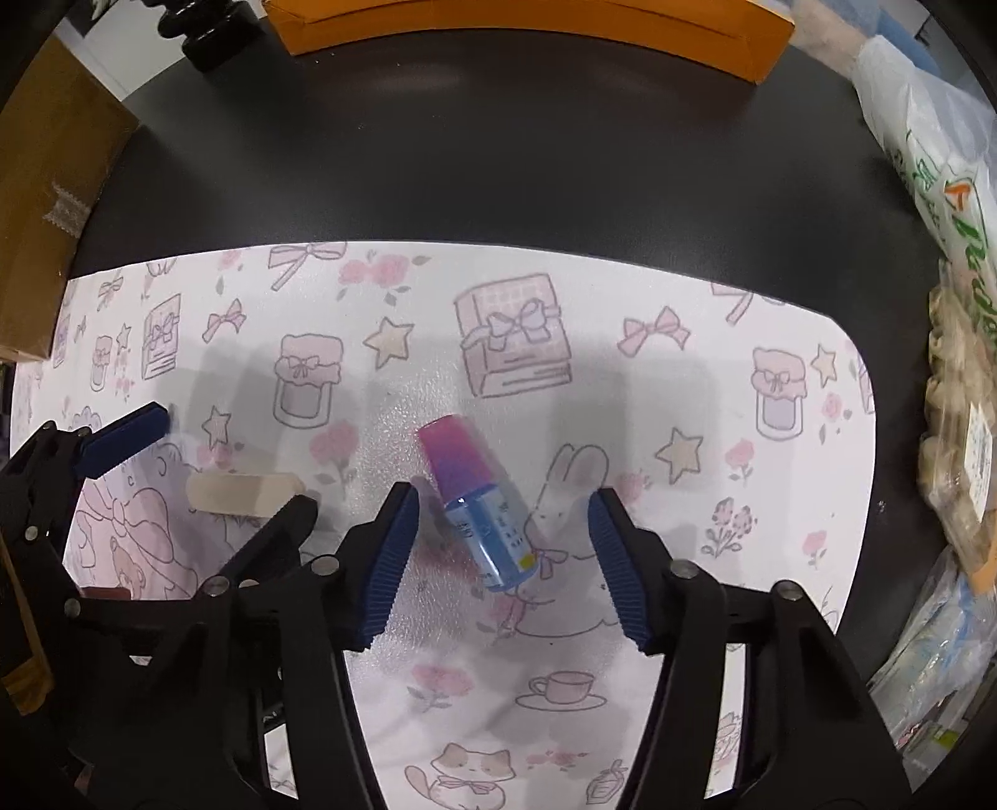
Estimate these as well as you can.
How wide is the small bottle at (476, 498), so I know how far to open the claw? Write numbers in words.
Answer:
Two centimetres
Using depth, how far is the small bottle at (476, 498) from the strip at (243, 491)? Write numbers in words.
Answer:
Nine centimetres
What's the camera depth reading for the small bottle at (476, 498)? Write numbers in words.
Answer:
Eleven centimetres
